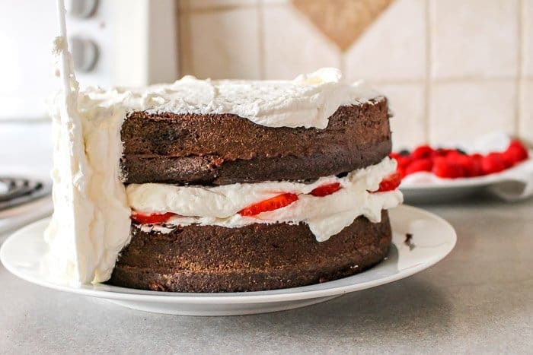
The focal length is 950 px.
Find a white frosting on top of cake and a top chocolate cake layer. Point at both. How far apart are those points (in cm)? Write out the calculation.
White frosting on top of cake: pixel (244, 97), depth ≈ 61.5 cm
Top chocolate cake layer: pixel (251, 147), depth ≈ 59.9 cm
Gap in the image plane ≈ 3.3 cm
Depth gap = 61.5 − 59.9 = 1.6 cm
Total distance = √(gap in the image plane² + depth gap²) = √(3.3² + 1.6²) = 3.7 cm
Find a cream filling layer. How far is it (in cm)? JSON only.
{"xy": [250, 194], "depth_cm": 60.0}
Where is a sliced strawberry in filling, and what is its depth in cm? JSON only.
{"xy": [269, 204], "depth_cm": 60.3}
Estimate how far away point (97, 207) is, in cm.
59.5
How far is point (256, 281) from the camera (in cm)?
60.7
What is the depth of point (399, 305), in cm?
61.4
